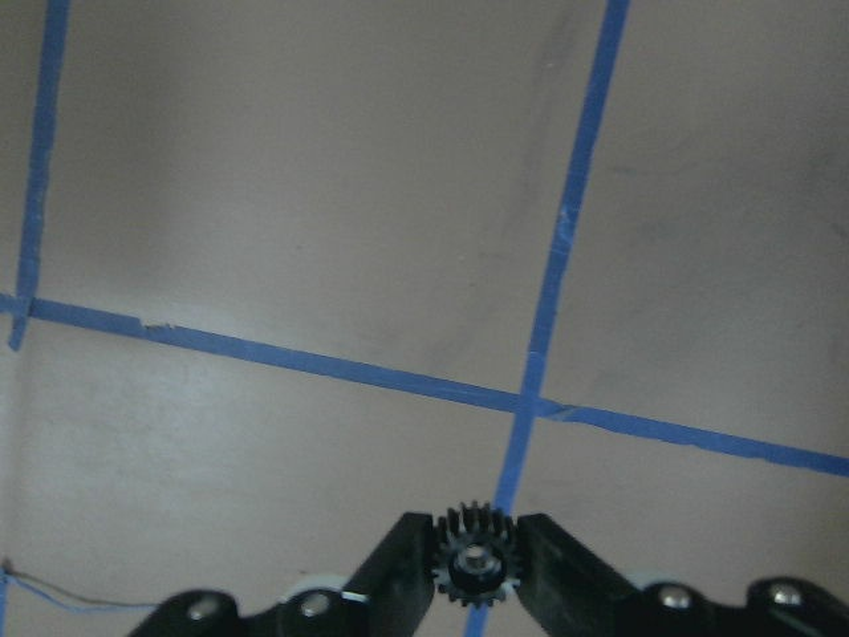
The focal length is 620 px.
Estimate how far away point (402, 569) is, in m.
0.12
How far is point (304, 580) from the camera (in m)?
0.32
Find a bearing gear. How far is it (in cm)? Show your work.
Location: (475, 560)
Edges: (476, 502), (476, 605)
Apparent size = 605 - 502 = 103 px
True size ≈ 2.2 cm
Depth = focal length · true size / apparent size = 620 · 2.2 / 103 = 13.2 cm
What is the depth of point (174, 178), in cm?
28.6
